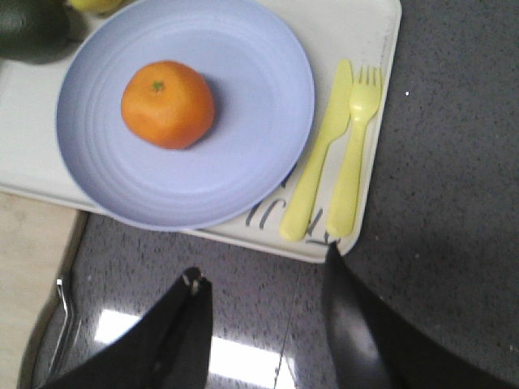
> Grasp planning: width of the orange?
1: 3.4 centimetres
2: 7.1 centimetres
2
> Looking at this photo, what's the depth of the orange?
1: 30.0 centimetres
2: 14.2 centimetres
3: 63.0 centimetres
1
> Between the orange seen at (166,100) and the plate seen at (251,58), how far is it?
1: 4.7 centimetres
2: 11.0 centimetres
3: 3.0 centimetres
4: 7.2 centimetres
2
